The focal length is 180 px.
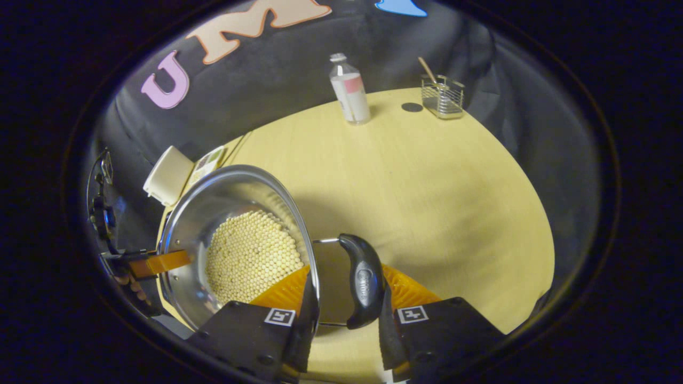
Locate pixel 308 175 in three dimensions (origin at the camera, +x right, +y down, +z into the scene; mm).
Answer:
(-63, -43, 307)

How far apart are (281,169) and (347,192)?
167 mm

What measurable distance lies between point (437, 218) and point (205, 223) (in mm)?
356

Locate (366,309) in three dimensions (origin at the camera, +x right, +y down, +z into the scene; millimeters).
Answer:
(16, 82, 86)

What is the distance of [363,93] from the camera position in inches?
11.44

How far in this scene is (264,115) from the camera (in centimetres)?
46.5

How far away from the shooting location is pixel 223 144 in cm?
52.5

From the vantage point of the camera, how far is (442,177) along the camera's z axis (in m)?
0.229

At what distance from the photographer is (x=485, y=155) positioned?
8.77 inches

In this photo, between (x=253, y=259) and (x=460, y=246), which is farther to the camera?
(x=253, y=259)

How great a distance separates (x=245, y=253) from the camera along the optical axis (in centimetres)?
20.1

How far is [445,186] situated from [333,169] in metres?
0.189

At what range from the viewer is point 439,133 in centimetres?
27.9

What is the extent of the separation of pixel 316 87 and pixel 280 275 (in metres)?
0.529

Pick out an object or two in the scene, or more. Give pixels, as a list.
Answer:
- small wire basket [442,97]

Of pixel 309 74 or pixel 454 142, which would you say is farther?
pixel 309 74

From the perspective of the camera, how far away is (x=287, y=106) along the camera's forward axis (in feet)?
1.492

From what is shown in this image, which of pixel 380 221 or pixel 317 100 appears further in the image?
pixel 317 100
